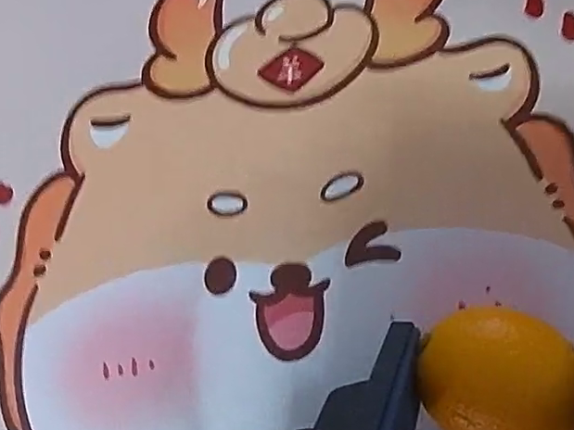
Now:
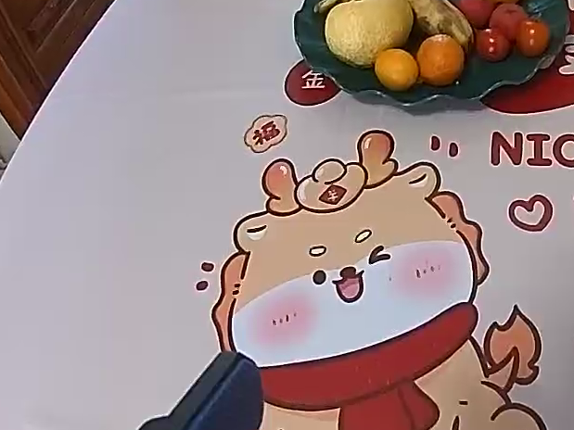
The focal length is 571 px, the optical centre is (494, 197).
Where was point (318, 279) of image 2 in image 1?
[218, 280]
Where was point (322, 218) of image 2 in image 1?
[255, 121]
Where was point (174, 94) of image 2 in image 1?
out of view
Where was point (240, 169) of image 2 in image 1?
out of view
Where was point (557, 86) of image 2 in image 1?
out of view
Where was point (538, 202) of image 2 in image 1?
out of view
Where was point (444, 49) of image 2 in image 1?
out of view
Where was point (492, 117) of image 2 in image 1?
out of view
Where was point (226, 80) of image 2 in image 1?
out of view
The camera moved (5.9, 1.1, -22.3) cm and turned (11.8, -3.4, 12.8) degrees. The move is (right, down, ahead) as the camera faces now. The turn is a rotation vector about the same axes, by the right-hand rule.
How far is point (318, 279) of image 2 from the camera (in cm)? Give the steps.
In image 1: (218, 280)
Lens distortion: too large to triangulate
Depth: about 35.2 cm
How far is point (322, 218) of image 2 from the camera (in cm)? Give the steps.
In image 1: (255, 121)
Lens distortion: too large to triangulate
Depth: about 38.0 cm
